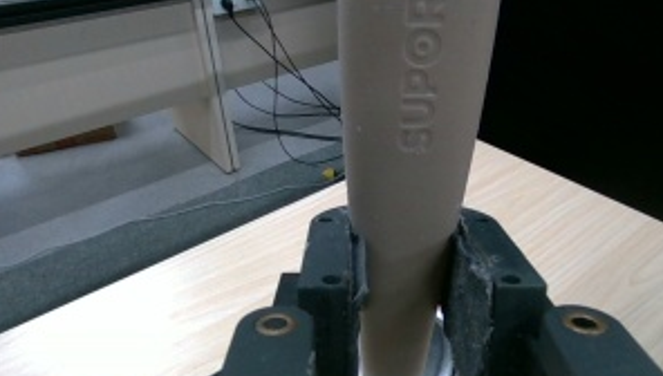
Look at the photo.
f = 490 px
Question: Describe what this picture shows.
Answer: A dark gripper holds a smooth beige-grey object with raised lettering above a light wooden table, with cables and office furniture in the background.

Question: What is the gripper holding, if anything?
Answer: A beige-grey tapered object with raised letters

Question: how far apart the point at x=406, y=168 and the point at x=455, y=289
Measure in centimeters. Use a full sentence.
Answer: The estimated distance from the point at x=455, y=289 to the point at x=406, y=168 is 2.8 cm.

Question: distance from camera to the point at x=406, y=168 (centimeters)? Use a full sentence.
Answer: In this image, the depth of the point at x=406, y=168 is roughly 8.5 cm.

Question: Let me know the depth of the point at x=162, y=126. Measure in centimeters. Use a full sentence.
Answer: The estimated depth of the point at x=162, y=126 from the camera is 232.1 cm.

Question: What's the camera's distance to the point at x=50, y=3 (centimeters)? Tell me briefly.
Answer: The scene depth at the point at x=50, y=3 is 95.9 cm.

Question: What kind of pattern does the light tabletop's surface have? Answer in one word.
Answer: Woodgrain

